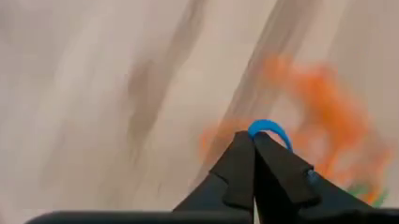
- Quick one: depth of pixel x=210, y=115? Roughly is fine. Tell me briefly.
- It's 18 cm away.
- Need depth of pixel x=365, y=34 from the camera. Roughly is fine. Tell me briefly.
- It's 20 cm away.
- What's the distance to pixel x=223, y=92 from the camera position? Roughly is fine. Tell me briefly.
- 18 cm.
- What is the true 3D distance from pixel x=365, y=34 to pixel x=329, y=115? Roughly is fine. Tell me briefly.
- Close to 6 cm.
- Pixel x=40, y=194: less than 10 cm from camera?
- No.
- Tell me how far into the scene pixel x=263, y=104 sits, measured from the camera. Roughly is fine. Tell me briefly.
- Pixel x=263, y=104 sits about 18 cm away.
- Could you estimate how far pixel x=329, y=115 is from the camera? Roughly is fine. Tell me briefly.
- Estimated at 19 cm.
